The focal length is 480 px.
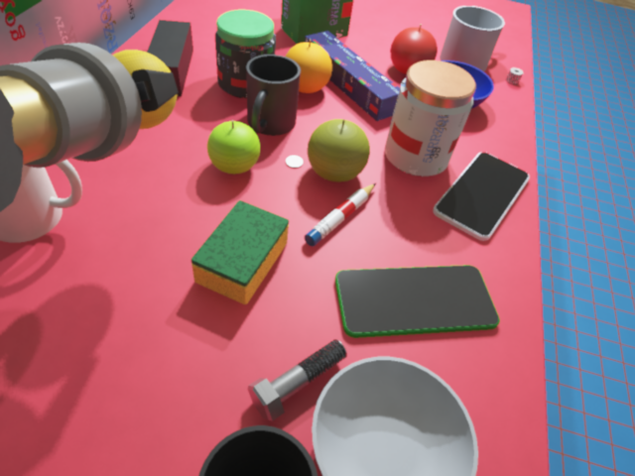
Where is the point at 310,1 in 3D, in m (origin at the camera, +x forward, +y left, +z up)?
(0.754, 0.012, 0.371)

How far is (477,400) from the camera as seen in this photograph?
1.401ft

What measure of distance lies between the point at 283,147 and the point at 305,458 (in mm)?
422

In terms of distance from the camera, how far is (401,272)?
0.501 m

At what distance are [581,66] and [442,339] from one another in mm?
2286

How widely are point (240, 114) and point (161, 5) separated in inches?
14.88

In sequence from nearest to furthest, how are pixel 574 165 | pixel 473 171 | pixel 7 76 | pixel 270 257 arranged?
pixel 7 76
pixel 270 257
pixel 473 171
pixel 574 165

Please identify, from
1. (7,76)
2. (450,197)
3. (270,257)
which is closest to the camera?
(7,76)

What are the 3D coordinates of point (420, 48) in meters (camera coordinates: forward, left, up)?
(0.723, -0.155, 0.286)

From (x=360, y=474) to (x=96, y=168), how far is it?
441 mm

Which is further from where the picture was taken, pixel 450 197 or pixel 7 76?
pixel 450 197

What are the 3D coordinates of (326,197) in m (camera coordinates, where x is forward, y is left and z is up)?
(0.573, -0.011, 0.048)

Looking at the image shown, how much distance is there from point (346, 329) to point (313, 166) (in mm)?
211

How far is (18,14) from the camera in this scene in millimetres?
579

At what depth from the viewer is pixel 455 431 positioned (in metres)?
0.385

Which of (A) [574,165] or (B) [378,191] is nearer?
(B) [378,191]

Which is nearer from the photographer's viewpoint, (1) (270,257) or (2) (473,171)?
(1) (270,257)

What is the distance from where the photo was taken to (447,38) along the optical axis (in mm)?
785

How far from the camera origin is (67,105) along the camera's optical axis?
0.985ft

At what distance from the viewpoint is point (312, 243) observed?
1.691 ft

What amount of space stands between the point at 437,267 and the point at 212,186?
0.893ft

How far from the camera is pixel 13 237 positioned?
1.574 feet

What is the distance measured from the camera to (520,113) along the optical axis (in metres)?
0.736
